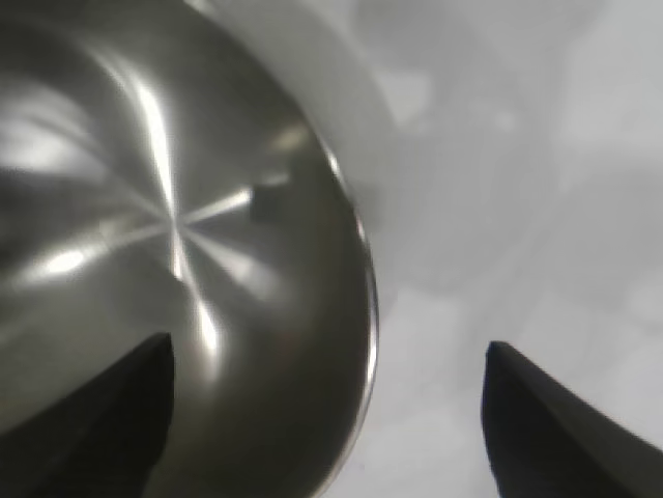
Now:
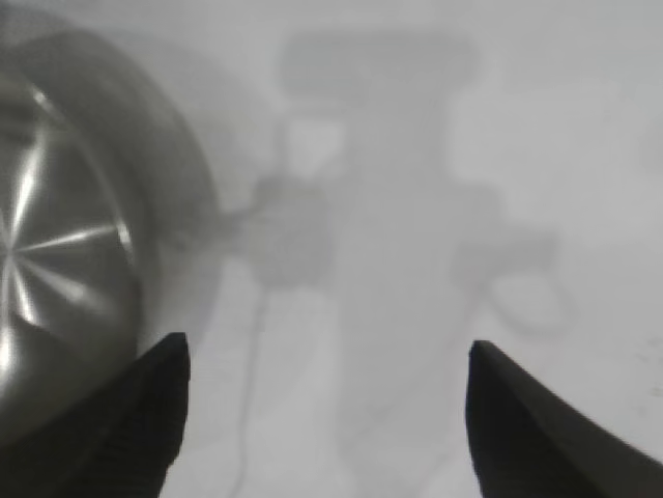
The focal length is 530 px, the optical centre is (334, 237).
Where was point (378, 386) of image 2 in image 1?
[429, 349]
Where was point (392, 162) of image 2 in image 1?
[414, 97]
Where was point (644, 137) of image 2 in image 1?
out of view
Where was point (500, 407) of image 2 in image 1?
on the gripper
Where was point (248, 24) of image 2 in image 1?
out of view
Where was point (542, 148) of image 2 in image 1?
[598, 53]
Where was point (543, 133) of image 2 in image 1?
[597, 33]
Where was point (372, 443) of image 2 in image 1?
[430, 409]
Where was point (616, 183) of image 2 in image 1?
out of view
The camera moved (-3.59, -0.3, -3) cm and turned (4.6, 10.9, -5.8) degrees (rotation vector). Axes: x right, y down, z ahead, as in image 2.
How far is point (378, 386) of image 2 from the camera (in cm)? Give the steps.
Match in image 1: (429, 349)
Lens distortion: small
Corrected for the turn = (429, 349) rotated by (-4.6, -10.9, 5.8) degrees = (314, 397)
Disparity in x = 314 − 378 = -64 px
Pixels from centre = 314 − 334 = -20 px
Depth = (focal length × move right − pixels from centre × move ahead) ÷ disparity = (530 × (-3.59) − (-20) × (-3)) ÷ (-64) = (-1902.7 − 60) ÷ (-64) = -1962.7 ÷ (-64) = 30.7 cm
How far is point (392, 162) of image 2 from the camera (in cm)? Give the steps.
Match in image 1: (414, 97)
Lens distortion: small
Corrected for the turn = (414, 97) rotated by (-4.6, -10.9, 5.8) degrees = (323, 147)
Disparity in x = 323 − 392 = -69 px
Pixels from centre = 323 − 334 = -11 px
Depth = (focal length × move right − pixels from centre × move ahead) ÷ disparity = (530 × (-3.59) − (-11) × (-3)) ÷ (-69) = (-1902.7 − 33) ÷ (-69) = -1935.7 ÷ (-69) = 28.1 cm
